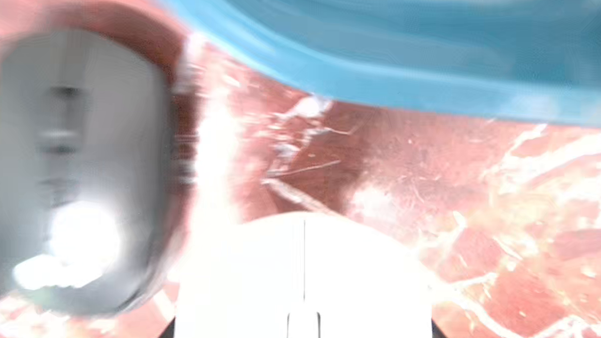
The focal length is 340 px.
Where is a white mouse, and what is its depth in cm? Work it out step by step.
Location: (302, 333)
Opposite edges: (175, 326), (431, 326)
Apparent span = 431 - 175 = 256 px
Actual span ~ 5.6 cm
Distance from the camera = focal length * actual span / apparent span = 340 * 5.6 / 256 = 7.4 cm
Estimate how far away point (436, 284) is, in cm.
14.9
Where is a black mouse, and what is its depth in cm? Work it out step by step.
Location: (71, 183)
Opposite edges: (66, 312), (78, 30)
Apparent span = sqrt((78 - 66)**2 + (312 - 30)**2) = 282 px
Actual span ~ 8.4 cm
Distance from the camera = focal length * actual span / apparent span = 340 * 8.4 / 282 = 10.1 cm
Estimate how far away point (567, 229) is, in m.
0.140
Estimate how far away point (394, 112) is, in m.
0.122
